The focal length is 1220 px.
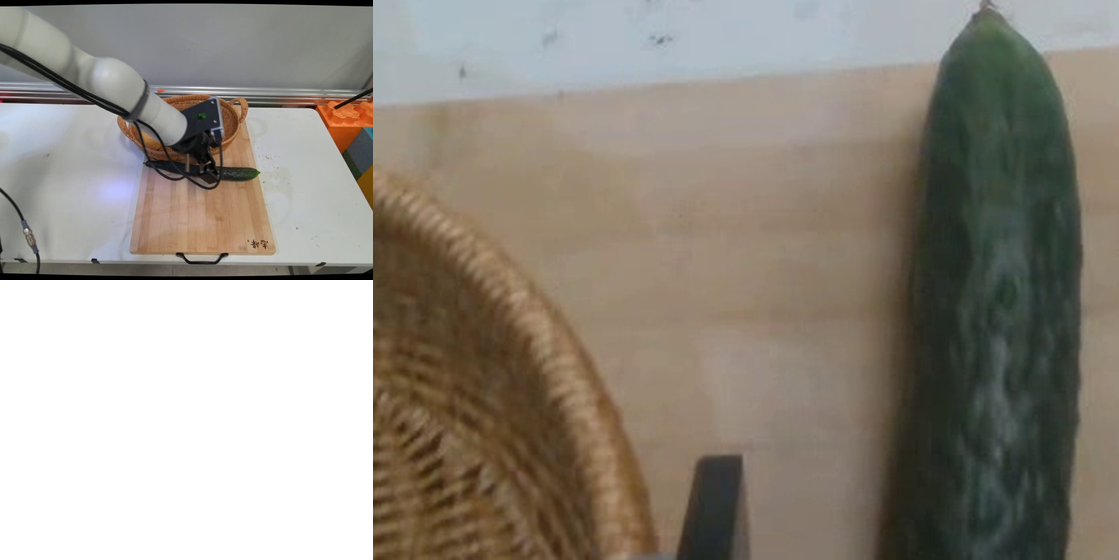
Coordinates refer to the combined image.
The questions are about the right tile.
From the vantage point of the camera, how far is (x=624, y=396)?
12.37 inches

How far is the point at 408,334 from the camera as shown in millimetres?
316

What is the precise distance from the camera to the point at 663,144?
33.7 centimetres

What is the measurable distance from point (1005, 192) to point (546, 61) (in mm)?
167

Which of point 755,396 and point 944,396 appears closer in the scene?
point 944,396

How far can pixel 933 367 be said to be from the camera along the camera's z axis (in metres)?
0.26

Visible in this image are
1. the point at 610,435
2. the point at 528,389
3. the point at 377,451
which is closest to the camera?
the point at 610,435

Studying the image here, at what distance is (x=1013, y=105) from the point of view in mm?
278

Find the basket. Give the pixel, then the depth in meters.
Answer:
[382, 396], 0.322 meters

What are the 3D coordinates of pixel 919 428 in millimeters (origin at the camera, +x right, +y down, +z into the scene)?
(37, 32, 260)

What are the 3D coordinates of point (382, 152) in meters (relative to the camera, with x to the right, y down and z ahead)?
(-0.105, -0.037, 0.359)

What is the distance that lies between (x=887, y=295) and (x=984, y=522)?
0.08 meters

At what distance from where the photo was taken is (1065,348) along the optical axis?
26.1 cm

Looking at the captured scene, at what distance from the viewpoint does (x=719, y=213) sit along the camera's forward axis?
1.068ft

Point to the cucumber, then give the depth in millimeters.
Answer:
(996, 360), 254 millimeters

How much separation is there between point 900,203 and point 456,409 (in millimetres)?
124

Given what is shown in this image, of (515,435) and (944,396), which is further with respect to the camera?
(515,435)

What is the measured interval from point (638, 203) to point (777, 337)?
0.06 m

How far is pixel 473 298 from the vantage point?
10.01 inches
